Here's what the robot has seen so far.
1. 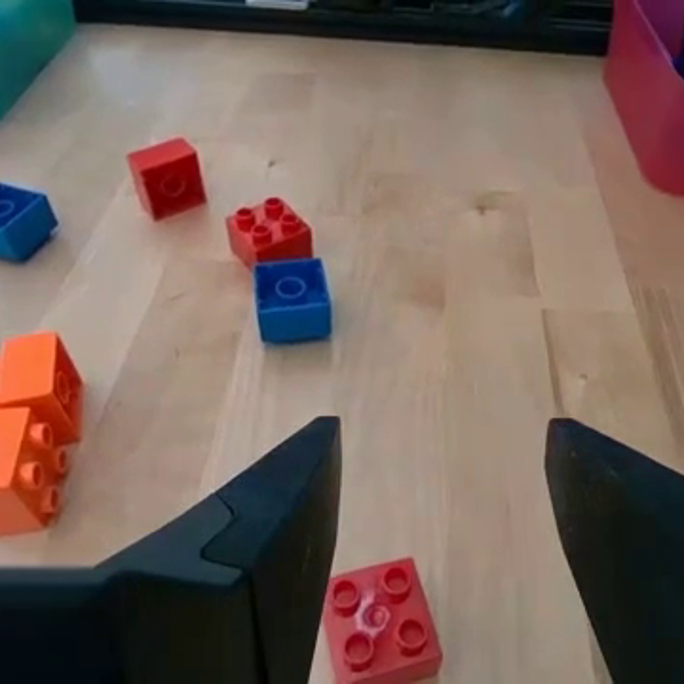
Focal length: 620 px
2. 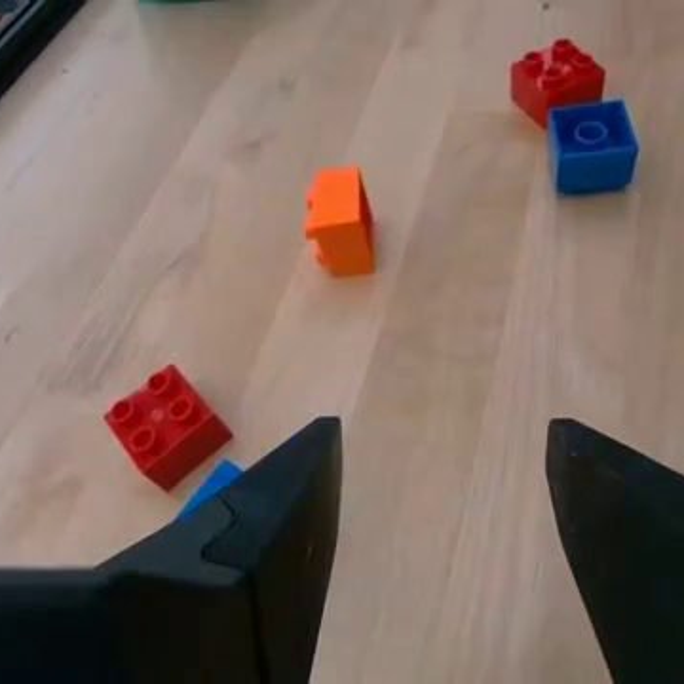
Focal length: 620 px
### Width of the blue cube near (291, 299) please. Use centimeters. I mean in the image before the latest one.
3.3

